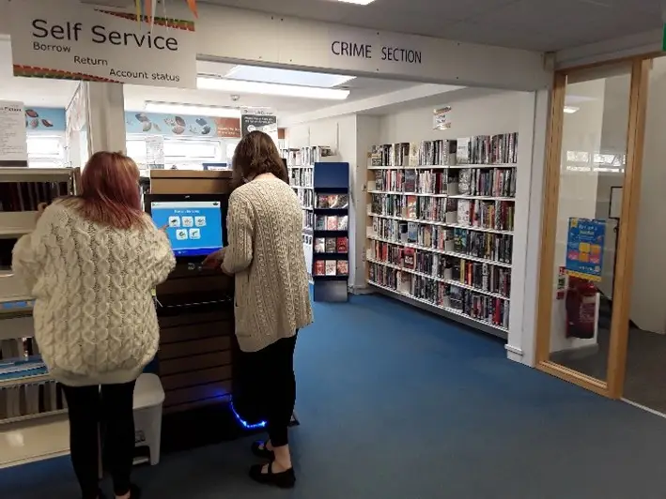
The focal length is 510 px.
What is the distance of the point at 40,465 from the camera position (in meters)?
2.70

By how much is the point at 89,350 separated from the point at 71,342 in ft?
0.22

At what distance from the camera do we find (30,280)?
1.92 m

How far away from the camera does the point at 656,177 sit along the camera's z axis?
5215 mm

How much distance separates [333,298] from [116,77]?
4299 millimetres

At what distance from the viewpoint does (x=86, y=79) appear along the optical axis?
8.09ft

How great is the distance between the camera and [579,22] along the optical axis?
3.14m

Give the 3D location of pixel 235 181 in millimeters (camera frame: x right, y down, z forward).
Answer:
(-499, -348, 2590)

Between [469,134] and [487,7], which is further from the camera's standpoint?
[469,134]

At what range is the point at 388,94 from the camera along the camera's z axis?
5.73m

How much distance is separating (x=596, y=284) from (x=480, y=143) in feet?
5.64

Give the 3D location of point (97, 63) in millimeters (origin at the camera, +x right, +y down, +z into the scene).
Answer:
(-1151, -910, 2475)

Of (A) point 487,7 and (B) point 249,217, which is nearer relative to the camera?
(B) point 249,217

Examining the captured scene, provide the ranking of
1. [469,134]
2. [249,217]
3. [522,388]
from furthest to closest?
[469,134] > [522,388] > [249,217]

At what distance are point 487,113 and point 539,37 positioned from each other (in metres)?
1.63

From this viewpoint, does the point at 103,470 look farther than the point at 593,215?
No

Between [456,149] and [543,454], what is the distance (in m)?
3.26

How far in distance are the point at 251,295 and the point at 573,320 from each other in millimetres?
3014

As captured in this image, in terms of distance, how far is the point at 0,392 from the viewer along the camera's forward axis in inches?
103

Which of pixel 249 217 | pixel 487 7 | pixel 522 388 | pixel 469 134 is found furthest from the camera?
pixel 469 134

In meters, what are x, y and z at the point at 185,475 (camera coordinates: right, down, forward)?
(-0.76, 1.16, 2.61)

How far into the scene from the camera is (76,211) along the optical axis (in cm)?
187

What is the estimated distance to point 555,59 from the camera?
3.88 m
